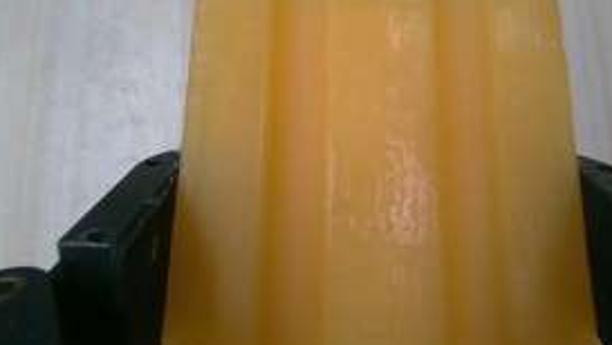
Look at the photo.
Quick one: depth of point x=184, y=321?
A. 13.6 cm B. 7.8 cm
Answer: B
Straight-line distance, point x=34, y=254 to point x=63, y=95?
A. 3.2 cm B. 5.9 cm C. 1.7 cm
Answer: B
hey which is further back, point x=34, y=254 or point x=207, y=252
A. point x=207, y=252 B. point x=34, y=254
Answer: B
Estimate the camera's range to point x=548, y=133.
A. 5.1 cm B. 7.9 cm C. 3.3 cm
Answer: B
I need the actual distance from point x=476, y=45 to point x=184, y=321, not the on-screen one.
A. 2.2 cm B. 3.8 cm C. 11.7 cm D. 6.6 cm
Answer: D
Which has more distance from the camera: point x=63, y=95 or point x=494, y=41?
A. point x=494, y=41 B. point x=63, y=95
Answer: B
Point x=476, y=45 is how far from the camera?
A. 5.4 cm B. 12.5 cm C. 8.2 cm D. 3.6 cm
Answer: C
